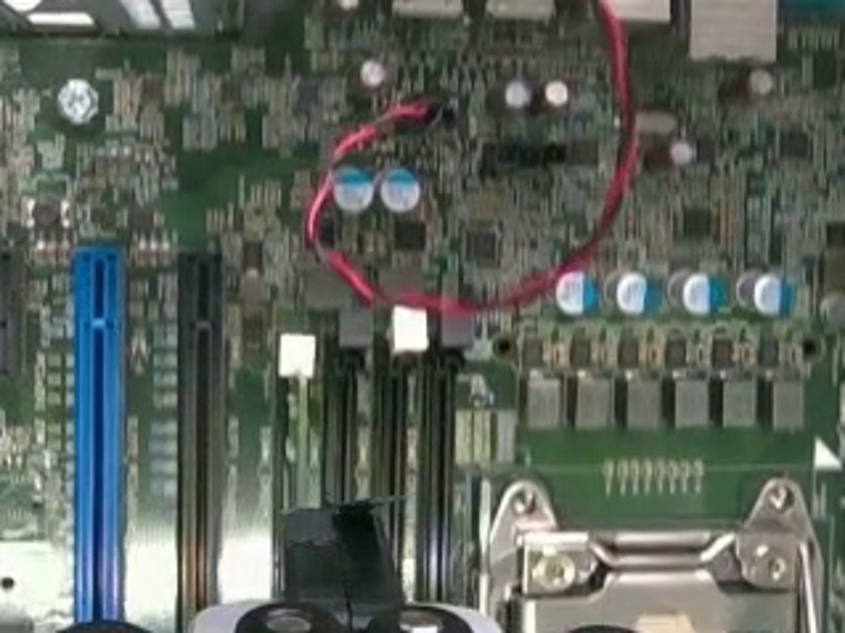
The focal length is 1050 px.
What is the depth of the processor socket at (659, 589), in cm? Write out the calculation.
Physical span: about 7.3 cm
Edges: (480, 589), (822, 589)
Span in the image = 822 - 480 = 342 px
Depth = focal length * physical span / span in the image = 1050 * 7.3 / 342 = 22.4 cm
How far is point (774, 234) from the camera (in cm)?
22.1
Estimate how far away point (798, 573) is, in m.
0.221
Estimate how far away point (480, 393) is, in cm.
21.9
